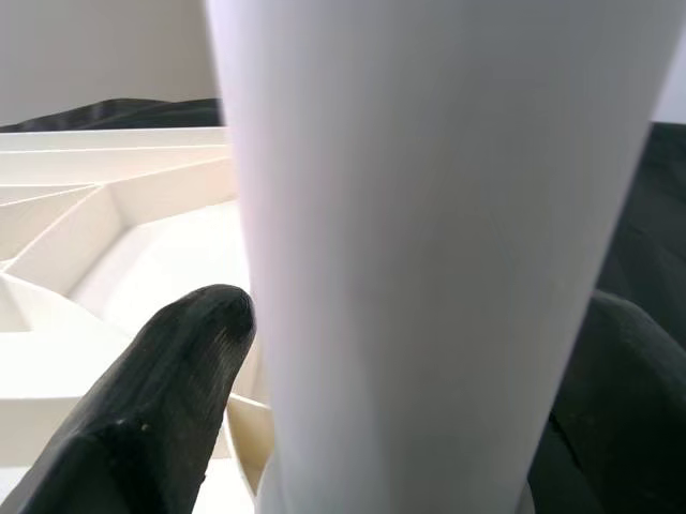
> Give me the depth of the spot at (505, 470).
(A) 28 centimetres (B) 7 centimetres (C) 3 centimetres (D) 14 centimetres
(B) 7 centimetres
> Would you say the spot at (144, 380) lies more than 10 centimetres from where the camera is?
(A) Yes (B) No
(B) No
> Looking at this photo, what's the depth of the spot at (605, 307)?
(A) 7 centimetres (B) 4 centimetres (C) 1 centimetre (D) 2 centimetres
(A) 7 centimetres
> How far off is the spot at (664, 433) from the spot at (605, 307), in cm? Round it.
2 centimetres.
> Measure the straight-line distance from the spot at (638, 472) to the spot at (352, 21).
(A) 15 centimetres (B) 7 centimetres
(B) 7 centimetres
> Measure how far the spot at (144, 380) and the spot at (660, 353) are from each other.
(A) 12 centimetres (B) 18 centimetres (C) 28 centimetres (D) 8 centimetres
(D) 8 centimetres
